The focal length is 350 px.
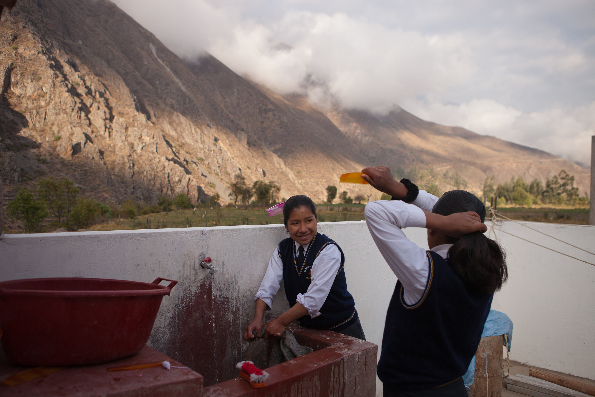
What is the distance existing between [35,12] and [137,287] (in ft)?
148

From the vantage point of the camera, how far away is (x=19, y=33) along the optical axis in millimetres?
30375

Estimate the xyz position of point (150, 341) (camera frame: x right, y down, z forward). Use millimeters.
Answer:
(-791, 766, 1880)

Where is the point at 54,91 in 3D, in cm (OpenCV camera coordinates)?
(-2127, -937, 3061)

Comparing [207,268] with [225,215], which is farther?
[225,215]

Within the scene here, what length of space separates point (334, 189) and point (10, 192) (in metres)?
38.7

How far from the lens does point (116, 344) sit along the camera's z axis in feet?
3.72

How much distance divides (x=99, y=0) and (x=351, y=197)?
50.0m

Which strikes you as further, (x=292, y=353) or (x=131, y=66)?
(x=131, y=66)

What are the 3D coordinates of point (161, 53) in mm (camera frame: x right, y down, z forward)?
(-21516, -22933, 55531)

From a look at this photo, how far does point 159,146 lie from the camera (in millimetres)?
36906

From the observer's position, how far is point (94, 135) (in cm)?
3256

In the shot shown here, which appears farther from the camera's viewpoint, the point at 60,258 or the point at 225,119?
the point at 225,119

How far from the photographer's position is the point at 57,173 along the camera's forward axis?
1021 inches

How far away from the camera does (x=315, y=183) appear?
2292 inches

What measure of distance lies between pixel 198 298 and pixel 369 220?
1.35 metres

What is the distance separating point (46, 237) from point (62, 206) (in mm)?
21465

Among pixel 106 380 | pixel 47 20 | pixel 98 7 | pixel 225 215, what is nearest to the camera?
pixel 106 380

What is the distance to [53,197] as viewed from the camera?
20.0 metres

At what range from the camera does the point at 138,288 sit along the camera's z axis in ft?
4.78

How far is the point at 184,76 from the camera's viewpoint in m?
54.9

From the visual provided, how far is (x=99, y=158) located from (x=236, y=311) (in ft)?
109

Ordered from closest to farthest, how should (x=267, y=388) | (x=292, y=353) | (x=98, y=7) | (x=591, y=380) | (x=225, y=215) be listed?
(x=267, y=388) < (x=292, y=353) < (x=591, y=380) < (x=225, y=215) < (x=98, y=7)
